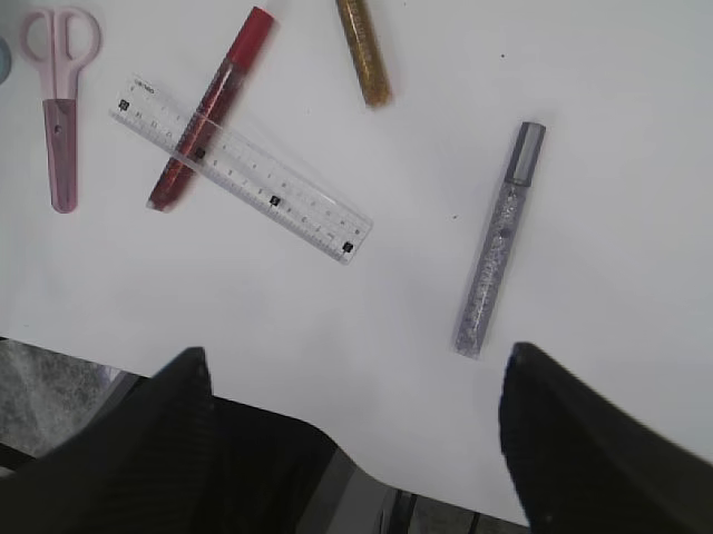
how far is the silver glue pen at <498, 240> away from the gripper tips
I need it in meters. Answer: Roughly 0.186 meters.
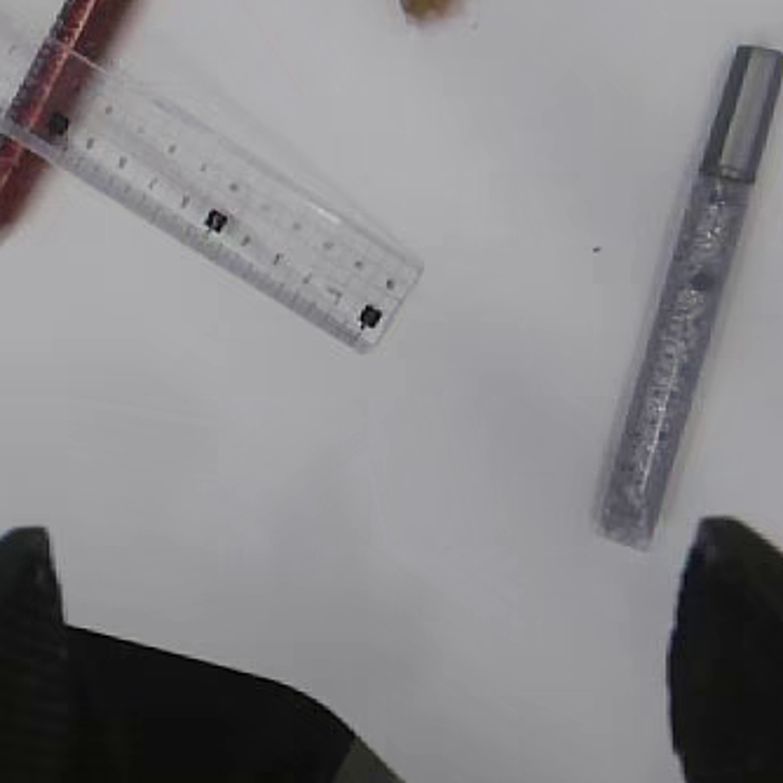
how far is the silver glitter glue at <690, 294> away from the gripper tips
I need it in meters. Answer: Roughly 0.187 meters.
